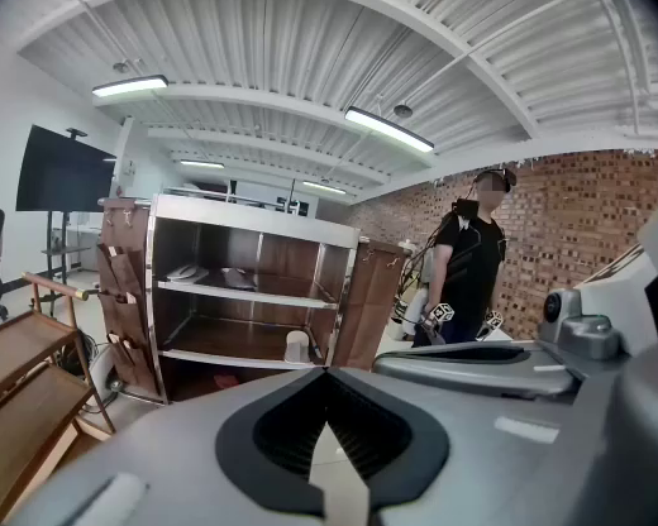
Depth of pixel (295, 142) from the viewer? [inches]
About 138.1 inches from the camera.

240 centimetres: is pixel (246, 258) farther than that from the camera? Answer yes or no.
No.

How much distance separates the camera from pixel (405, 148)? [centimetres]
The camera is 265.5 centimetres from pixel (405, 148).

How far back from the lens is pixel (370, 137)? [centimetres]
About 273.3 centimetres.

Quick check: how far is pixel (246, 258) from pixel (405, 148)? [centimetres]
The distance is about 292.6 centimetres.

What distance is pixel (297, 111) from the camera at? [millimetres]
2197 millimetres, roughly.

